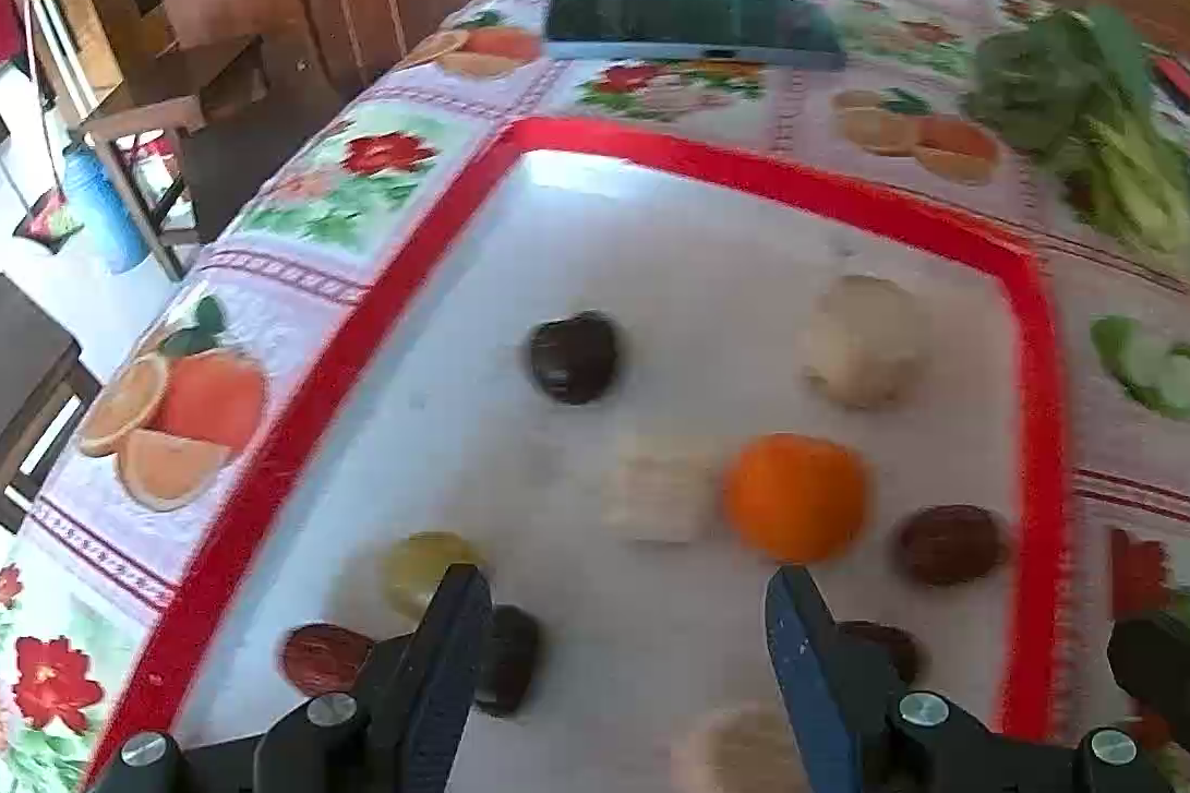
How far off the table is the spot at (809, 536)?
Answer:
0.8 inches
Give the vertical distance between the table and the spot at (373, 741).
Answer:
3.3 inches
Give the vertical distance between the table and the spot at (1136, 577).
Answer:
0.0 inches
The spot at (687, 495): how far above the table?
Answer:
0.8 inches
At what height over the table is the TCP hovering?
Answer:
1.4 inches
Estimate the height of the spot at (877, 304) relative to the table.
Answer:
1.1 inches
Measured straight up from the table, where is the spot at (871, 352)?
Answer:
1.1 inches
